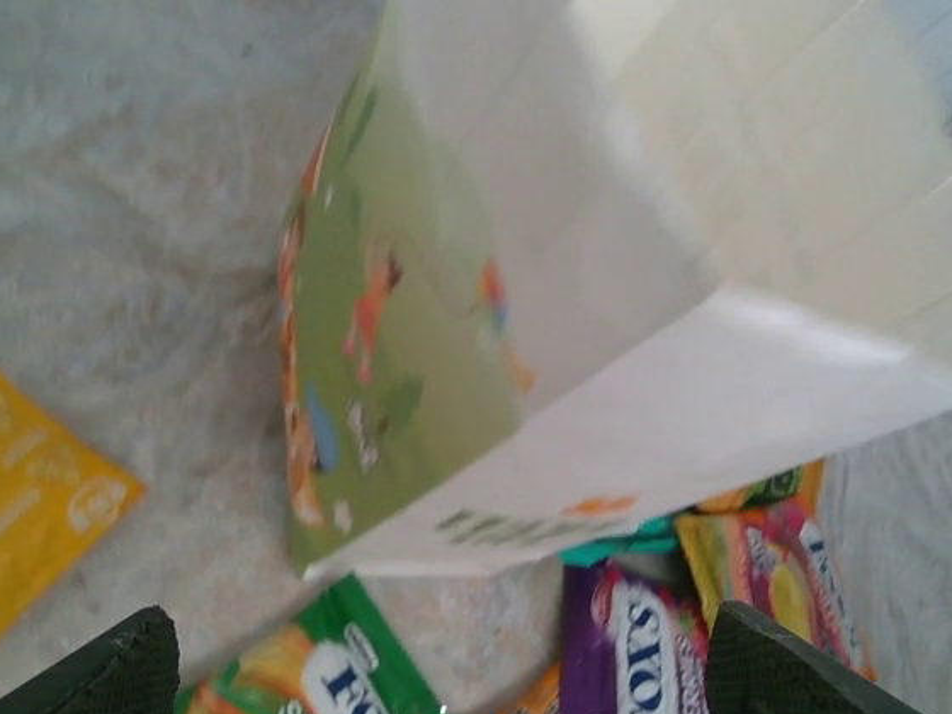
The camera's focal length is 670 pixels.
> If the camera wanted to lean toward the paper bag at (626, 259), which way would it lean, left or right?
right
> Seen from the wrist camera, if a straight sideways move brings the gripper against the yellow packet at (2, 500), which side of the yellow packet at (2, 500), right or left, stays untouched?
left
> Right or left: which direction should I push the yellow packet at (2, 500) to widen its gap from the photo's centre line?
left
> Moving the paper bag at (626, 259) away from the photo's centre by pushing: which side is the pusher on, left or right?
left
